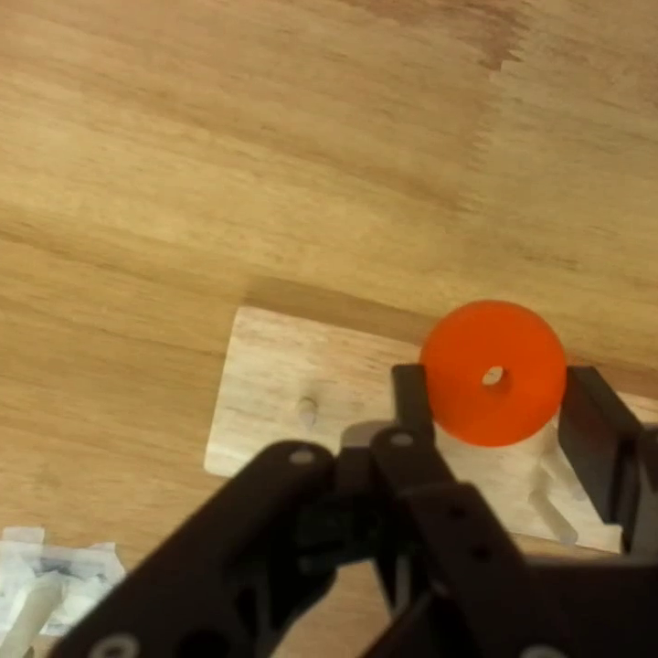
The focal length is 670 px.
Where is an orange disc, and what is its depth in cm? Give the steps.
Pixel: (493, 409)
Opposite edges: (479, 300), (512, 443)
Size in pixels = sqrt((512 - 479)^2 + (443 - 300)^2) = 147 px
Real size ≈ 3.6 cm
Distance = focal length * real size / size in pixels = 670 * 3.6 / 147 = 16.4 cm
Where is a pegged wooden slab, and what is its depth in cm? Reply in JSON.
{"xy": [306, 368], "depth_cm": 21.4}
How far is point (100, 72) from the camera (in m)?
0.197
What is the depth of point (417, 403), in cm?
14.4
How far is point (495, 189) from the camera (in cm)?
21.4
